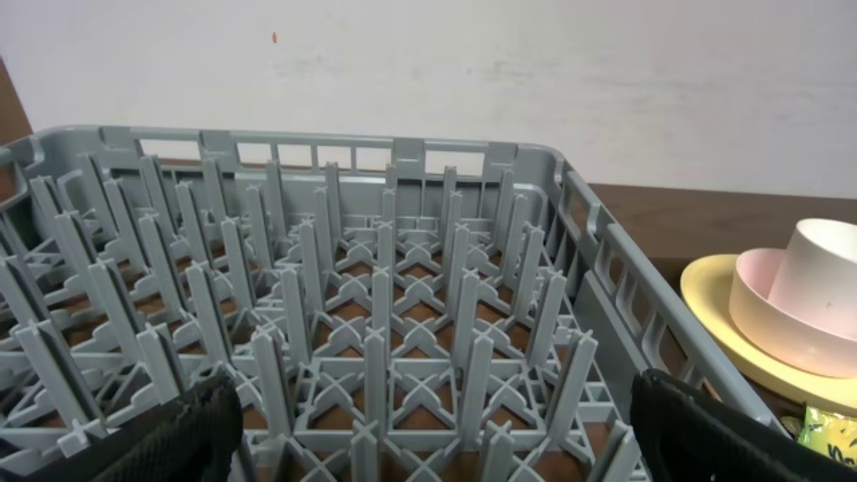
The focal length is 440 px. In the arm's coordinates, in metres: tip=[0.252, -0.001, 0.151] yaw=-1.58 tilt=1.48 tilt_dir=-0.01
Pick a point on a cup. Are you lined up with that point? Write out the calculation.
Cup: at (813, 288)
Going straight down, the gripper lands: below the picture
Error right in the picture: about 0.282 m
Error up in the picture: about 0.184 m
Picture right, in the arm's axes = (cos(yaw), sin(yaw)) = (cos(-1.58), sin(-1.58)) = (-0.009, -1.000)
Picture up, in the arm's axes = (-sin(yaw), cos(yaw)) = (1.000, -0.009)
Move = error right * picture right + error up * picture up = 0.282 * (-0.009, -1.000) + 0.184 * (1.000, -0.009) = (0.181, -0.284) m
Target = tip + move = (0.252, -0.001) + (0.181, -0.284) = (0.433, -0.285) m
Distance to move = sqrt(0.181^2 + (-0.284)^2) = 0.337 m
Lined up (within 0.02 m)? 0.337 >= 0.02, so no
